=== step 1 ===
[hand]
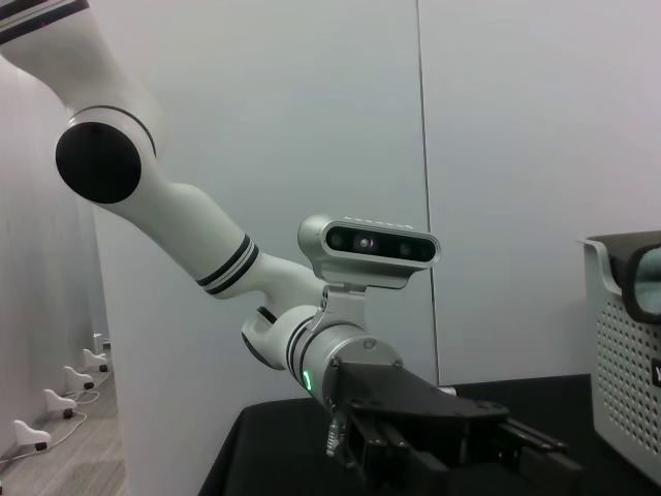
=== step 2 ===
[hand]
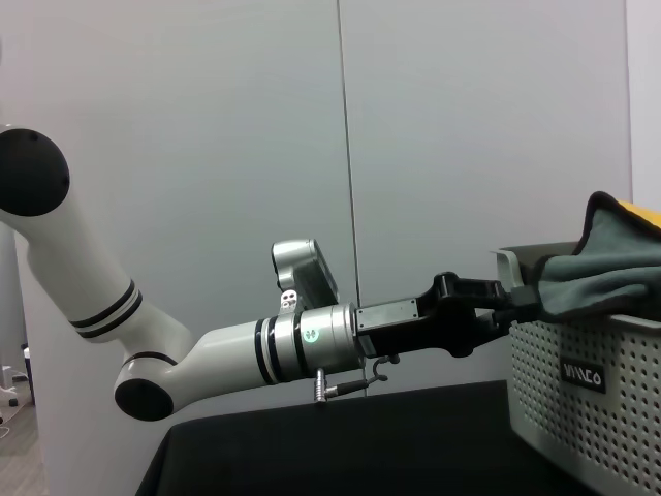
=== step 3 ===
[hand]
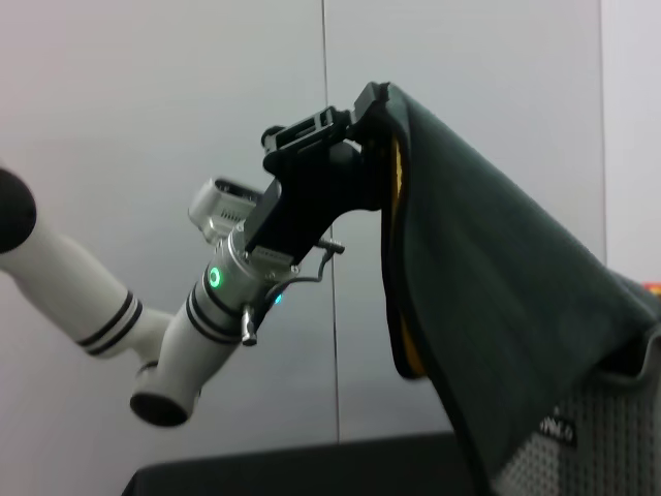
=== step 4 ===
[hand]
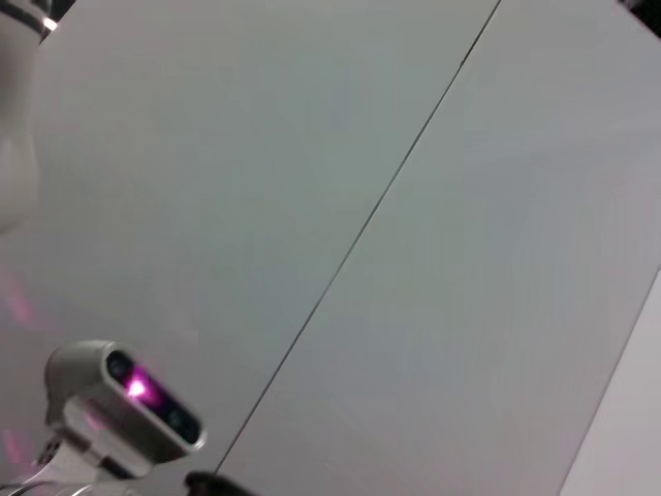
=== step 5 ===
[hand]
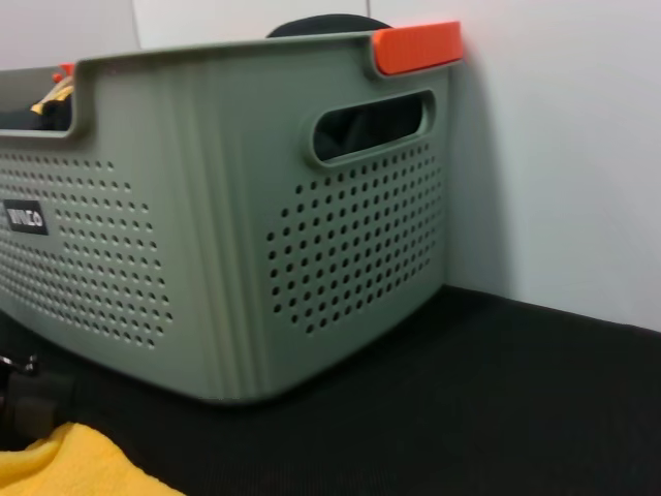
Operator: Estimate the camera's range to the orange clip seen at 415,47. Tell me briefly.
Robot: Approximately 40.6 cm.
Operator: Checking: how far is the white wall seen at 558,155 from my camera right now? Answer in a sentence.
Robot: The white wall seen at 558,155 sits about 46.5 cm away.
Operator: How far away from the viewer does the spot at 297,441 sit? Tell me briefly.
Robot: Maybe 36.2 cm.
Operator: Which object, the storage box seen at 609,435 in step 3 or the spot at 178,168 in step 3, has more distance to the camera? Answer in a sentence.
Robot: The more distant is the spot at 178,168 in step 3.
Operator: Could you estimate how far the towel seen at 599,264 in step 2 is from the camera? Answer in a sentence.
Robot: It's roughly 48.6 cm from the lens.
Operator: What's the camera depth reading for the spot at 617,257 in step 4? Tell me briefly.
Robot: Roughly 84.6 cm from the viewpoint.
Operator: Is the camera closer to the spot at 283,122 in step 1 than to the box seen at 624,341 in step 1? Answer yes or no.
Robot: no
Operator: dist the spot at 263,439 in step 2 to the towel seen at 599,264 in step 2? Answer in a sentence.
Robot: It's about 41.1 cm.
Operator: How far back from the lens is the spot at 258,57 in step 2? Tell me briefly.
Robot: Close to 77.4 cm.
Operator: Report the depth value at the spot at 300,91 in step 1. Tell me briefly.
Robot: Maybe 76.0 cm.
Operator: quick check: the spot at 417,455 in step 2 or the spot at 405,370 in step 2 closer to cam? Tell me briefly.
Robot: The spot at 417,455 in step 2, I think.
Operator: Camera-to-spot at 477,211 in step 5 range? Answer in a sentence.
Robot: Its depth is about 52.5 cm.
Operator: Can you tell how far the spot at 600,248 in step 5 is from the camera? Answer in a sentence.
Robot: It's about 46.9 cm away.
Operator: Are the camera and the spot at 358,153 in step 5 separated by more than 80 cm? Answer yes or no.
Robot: no
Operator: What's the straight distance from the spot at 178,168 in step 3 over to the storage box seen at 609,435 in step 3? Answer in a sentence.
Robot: The distance is about 55.9 cm.
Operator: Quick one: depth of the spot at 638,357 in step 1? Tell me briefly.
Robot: Estimated at 53.1 cm.
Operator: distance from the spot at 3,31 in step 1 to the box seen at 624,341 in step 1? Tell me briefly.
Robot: roughly 53.5 cm
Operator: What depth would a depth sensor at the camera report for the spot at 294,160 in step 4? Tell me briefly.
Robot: Depth: 73.5 cm.
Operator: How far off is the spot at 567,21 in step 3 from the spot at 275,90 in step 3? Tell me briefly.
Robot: About 41.5 cm apart.
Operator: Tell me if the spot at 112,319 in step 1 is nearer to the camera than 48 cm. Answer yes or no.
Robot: no
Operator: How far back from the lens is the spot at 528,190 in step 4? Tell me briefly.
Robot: 81.5 cm or so.
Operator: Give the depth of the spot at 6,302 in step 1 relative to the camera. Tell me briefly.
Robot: Somewhere near 206.4 cm.
